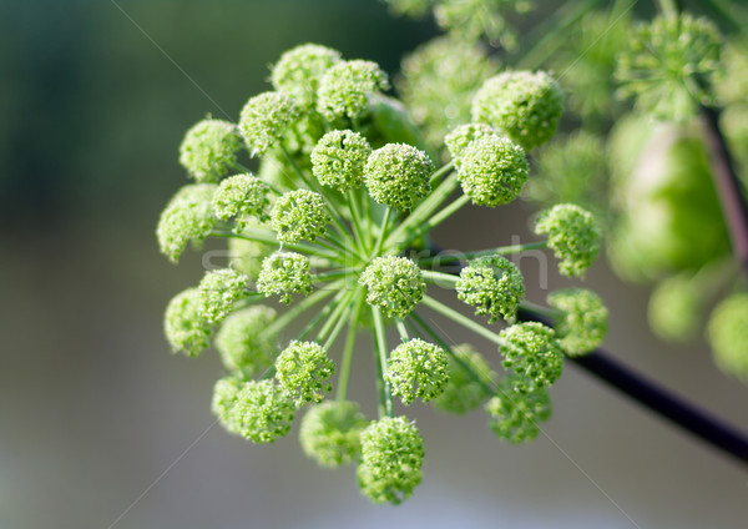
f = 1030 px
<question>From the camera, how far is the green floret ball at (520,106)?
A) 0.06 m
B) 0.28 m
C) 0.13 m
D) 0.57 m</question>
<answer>B) 0.28 m</answer>
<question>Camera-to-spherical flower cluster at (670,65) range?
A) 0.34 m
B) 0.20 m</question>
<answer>A) 0.34 m</answer>
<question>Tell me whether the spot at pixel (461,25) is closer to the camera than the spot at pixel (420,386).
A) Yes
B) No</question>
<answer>B) No</answer>
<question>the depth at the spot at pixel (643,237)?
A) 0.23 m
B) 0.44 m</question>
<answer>B) 0.44 m</answer>
